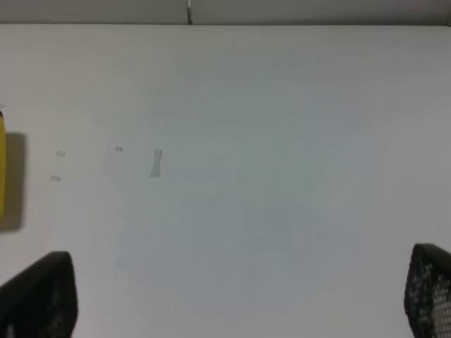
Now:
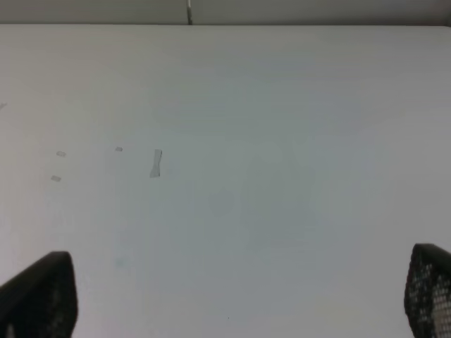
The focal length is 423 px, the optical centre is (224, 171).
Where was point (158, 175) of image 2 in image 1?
[158, 175]
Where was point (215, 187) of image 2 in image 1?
[215, 187]
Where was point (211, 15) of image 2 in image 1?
[211, 15]
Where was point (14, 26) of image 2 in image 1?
[14, 26]
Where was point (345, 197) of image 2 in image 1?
[346, 197]
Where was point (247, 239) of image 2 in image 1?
[247, 239]
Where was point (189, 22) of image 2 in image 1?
[189, 22]
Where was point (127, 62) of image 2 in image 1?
[127, 62]
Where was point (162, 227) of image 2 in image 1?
[162, 227]
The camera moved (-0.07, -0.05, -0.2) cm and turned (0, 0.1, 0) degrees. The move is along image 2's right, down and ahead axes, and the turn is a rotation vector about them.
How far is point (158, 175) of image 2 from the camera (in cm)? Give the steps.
Same point in image 1: (158, 175)
Lens distortion: small
Without the rotation = (158, 175) rotated by (0, -0.1, 0) degrees = (157, 175)
Shift in x = 157 - 158 = -1 px, too small to triangulate
Depth ≈ 47.8 cm
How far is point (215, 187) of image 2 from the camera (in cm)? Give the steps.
Same point in image 1: (215, 187)
Lens distortion: small
Without the rotation = (215, 187) rotated by (0, -0.1, 0) degrees = (214, 187)
Shift in x = 214 - 215 = -1 px, too small to triangulate
Depth ≈ 46.4 cm
